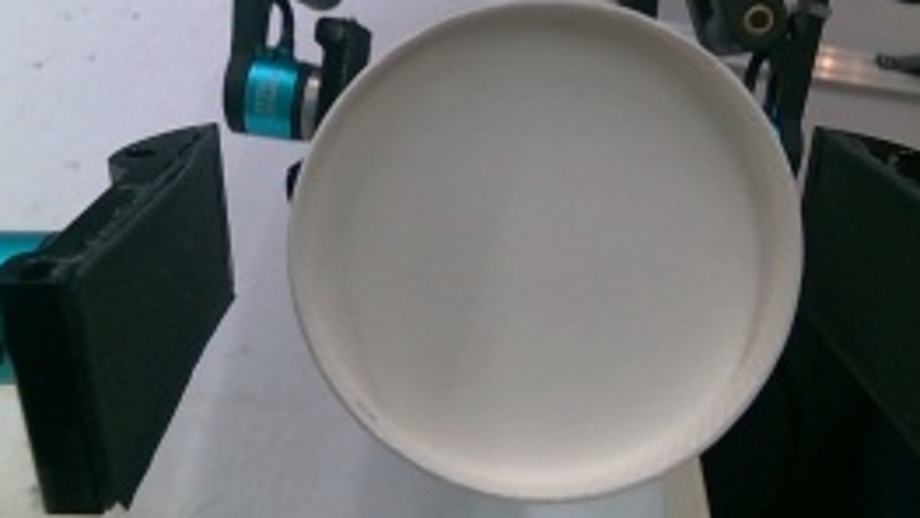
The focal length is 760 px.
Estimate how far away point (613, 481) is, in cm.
8.5
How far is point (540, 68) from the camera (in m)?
0.092
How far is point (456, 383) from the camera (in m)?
0.086
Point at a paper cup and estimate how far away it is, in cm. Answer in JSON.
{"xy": [543, 222], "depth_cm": 8.9}
